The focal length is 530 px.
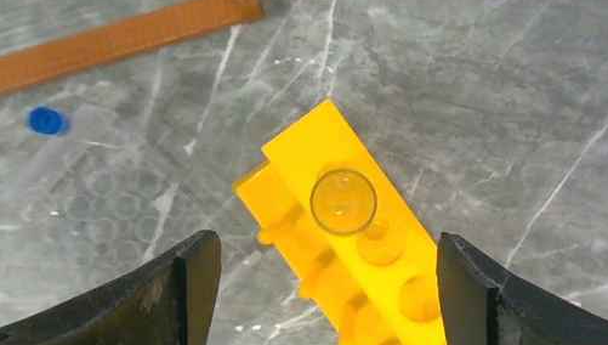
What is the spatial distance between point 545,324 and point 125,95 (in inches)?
12.26

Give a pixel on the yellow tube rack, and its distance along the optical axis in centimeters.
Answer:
(395, 290), 23.5 centimeters

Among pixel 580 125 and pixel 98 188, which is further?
pixel 98 188

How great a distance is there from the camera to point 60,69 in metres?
0.322

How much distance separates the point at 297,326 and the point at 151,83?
0.178 metres

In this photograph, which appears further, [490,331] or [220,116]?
[220,116]

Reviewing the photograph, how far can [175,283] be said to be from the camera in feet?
0.401

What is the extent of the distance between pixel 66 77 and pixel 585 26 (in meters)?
0.327

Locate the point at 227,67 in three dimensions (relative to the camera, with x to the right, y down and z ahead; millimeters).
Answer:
(-47, -66, 335)

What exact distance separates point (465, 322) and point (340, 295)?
8.22 inches

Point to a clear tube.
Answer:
(345, 201)

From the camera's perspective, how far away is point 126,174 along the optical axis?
34.0 centimetres

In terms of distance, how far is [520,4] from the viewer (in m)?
0.318

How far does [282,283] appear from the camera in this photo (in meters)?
0.331

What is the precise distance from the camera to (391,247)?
23.5 centimetres

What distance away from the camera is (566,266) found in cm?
31.5

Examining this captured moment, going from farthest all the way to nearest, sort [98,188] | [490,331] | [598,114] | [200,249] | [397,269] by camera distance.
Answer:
[98,188] → [598,114] → [397,269] → [200,249] → [490,331]

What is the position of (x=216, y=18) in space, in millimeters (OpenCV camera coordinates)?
(-50, -89, 312)

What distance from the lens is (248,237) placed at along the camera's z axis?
33.3 cm
